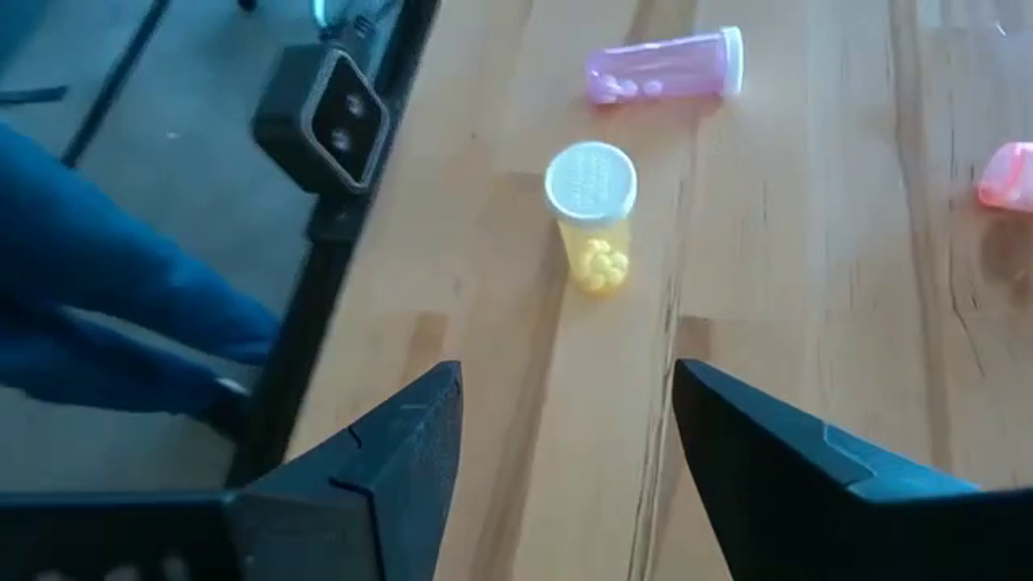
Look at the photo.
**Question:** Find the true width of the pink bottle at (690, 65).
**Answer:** 2.3 cm

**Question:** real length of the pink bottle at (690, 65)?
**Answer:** 6.4 cm

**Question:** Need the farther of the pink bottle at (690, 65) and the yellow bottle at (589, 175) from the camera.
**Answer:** The pink bottle

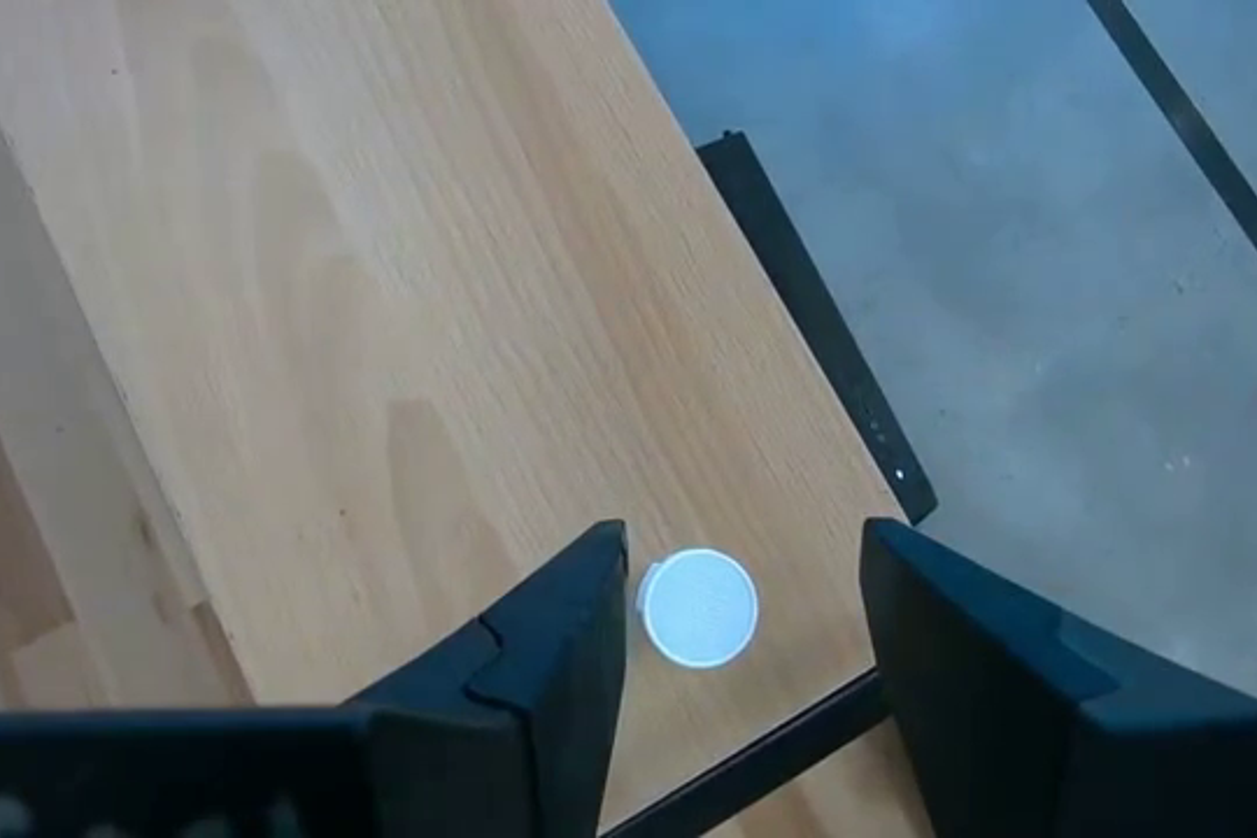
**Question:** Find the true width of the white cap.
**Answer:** 2.6 cm

